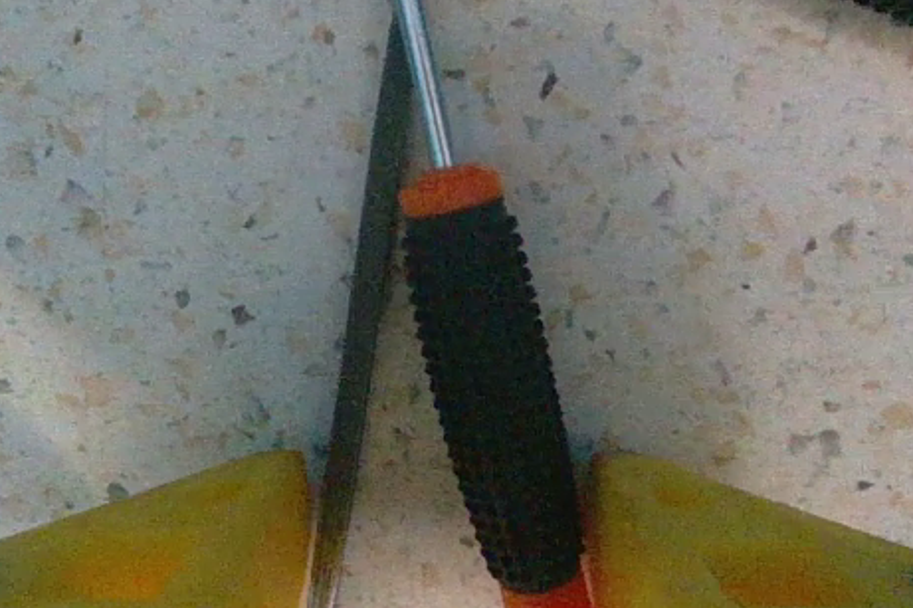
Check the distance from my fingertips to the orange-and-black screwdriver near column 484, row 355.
About 0.9 inches straight-line.
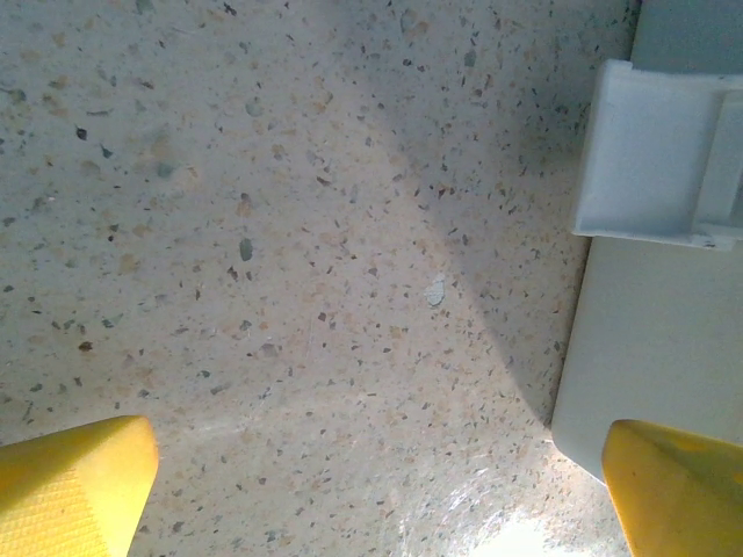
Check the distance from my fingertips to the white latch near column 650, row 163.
About 4.6 inches straight-line.
